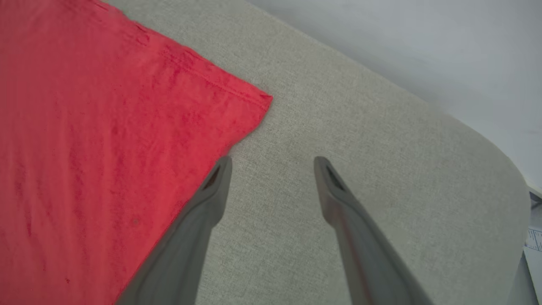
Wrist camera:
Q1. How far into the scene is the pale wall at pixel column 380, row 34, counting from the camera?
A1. The pale wall at pixel column 380, row 34 sits about 35.8 cm away.

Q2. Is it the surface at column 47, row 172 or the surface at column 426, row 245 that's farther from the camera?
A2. The surface at column 426, row 245 is deeper.

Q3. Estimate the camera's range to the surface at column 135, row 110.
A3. About 19.6 cm.

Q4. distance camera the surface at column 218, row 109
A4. About 20.6 cm.

